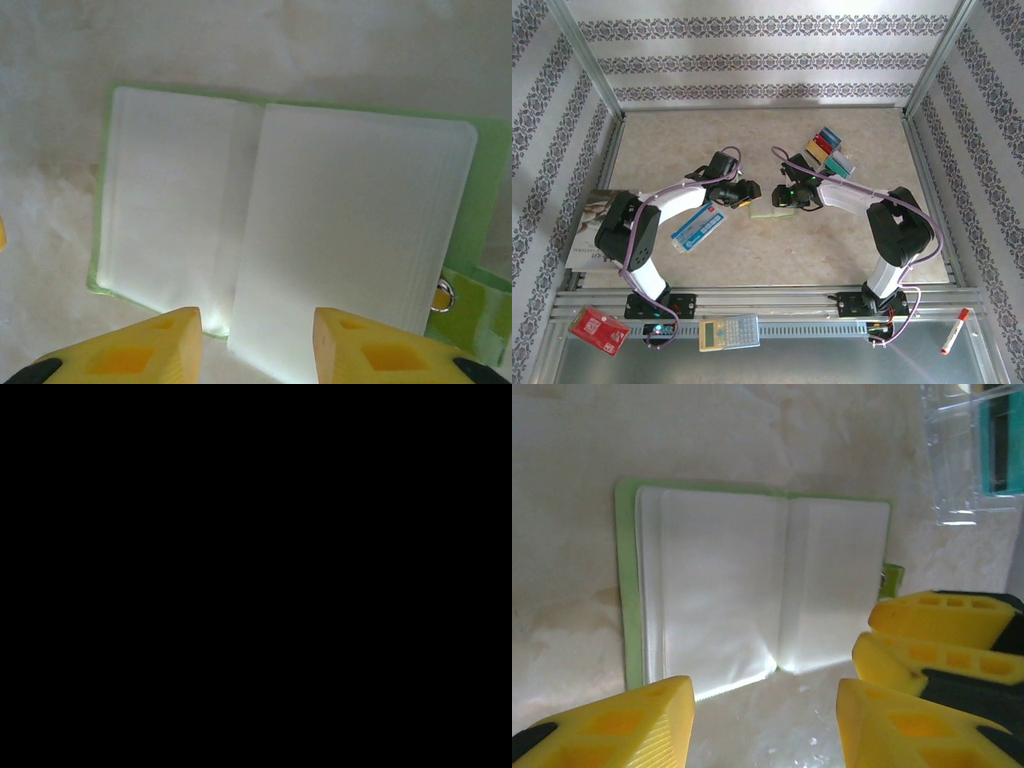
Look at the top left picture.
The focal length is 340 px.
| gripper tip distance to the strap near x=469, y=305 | 0.056 m |
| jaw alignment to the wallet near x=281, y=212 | Right by 0.008 m, then up by 0.018 m |
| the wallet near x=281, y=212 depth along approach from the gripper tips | 0.032 m |
